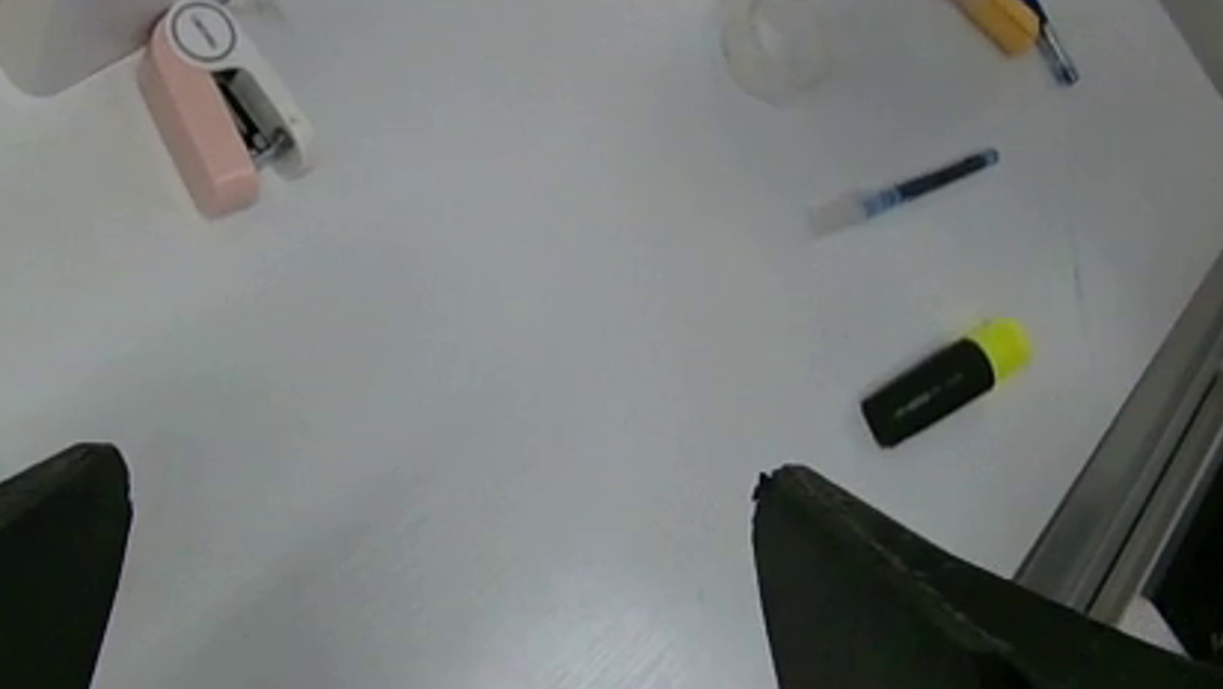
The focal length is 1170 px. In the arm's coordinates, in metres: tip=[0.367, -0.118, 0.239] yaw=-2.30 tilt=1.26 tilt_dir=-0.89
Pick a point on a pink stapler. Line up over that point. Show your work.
Pink stapler: at (227, 117)
Where the gripper would land: (110, 632)
Gap right in the picture ≈ 0.014 m
Gap up in the picture ≈ 0.161 m
Picture right, in the arm's axes = (cos(yaw), sin(yaw)) = (cos(-2.30), sin(-2.30)) = (-0.666, -0.746)
Picture up, in the arm's axes = (-sin(yaw), cos(yaw)) = (0.746, -0.666)
Move = gap right × picture right + gap up × picture up = 0.014 × (-0.666, -0.746) + 0.161 × (0.746, -0.666) = (0.111, -0.118) m
Target = tip + move = (0.367, -0.118) + (0.111, -0.118) = (0.478, -0.236) m
Length of the move = √(0.111² + (-0.118)²) = 0.162 m
Lined up already (within 0.02 m)? 0.162 ≥ 0.02, so no
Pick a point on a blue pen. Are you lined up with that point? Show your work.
Blue pen: at (853, 209)
Where the gripper would land: (110, 632)
Gap right in the picture ≈ 0.313 m
Gap up in the picture ≈ 0.209 m
Picture right, in the arm's axes = (cos(yaw), sin(yaw)) = (cos(-2.30), sin(-2.30)) = (-0.666, -0.746)
Picture up, in the arm's axes = (-sin(yaw), cos(yaw)) = (0.746, -0.666)
Move = gap right × picture right + gap up × picture up = 0.313 × (-0.666, -0.746) + 0.209 × (0.746, -0.666) = (-0.053, -0.373) m
Target = tip + move = (0.367, -0.118) + (-0.053, -0.373) = (0.314, -0.491) m
Length of the move = √((-0.053)² + (-0.373)²) = 0.377 m
Lined up (within 0.02 m)? 0.377 ≥ 0.02, so no
